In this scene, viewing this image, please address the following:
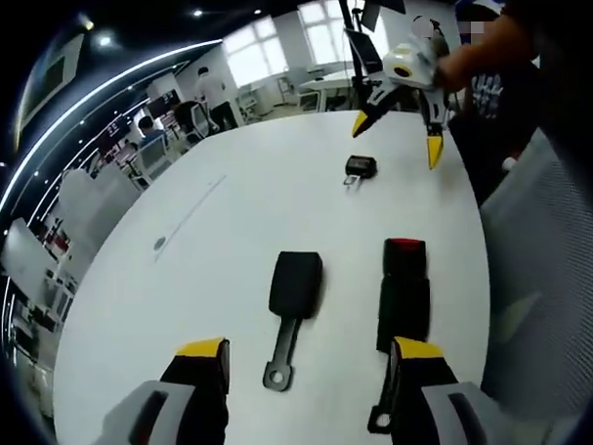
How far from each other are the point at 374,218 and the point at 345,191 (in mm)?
81

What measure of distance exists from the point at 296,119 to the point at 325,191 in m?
0.508

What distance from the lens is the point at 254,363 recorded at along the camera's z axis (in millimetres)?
188

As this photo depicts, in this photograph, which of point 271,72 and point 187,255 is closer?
point 187,255

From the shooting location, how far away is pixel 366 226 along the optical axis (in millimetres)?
278

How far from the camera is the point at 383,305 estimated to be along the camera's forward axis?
173mm

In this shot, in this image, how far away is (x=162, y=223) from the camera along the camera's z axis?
46.0 centimetres

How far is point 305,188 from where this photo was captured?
14.86 inches

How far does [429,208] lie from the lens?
26.8cm

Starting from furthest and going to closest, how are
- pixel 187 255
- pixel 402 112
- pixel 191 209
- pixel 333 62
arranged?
pixel 333 62 → pixel 402 112 → pixel 191 209 → pixel 187 255

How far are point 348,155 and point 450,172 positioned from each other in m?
0.220

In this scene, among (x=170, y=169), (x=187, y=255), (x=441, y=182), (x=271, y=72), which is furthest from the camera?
(x=271, y=72)

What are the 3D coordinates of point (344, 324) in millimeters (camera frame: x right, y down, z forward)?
(50, 107, 196)

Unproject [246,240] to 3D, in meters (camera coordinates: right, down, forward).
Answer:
(-0.080, 0.028, 0.325)

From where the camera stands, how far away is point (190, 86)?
333.0cm

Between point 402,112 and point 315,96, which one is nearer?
point 402,112

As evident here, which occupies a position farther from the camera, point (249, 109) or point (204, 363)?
point (249, 109)

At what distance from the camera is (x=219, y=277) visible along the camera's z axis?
28.6cm

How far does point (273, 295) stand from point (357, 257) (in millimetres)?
113

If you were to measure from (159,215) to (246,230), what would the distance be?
0.346 m

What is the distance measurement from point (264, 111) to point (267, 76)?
88.8 cm

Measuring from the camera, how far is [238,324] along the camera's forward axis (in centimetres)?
22.7

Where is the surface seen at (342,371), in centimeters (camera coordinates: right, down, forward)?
(4.4, 14.5, 16.2)
